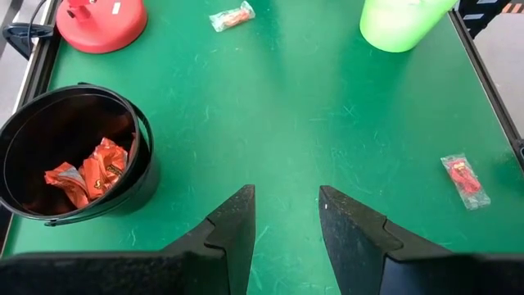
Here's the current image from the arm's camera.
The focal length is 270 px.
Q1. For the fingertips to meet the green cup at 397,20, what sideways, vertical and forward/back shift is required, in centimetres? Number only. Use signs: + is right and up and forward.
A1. (19.0, 10.4, 34.5)

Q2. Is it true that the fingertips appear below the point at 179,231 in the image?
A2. no

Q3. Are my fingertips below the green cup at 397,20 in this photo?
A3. yes

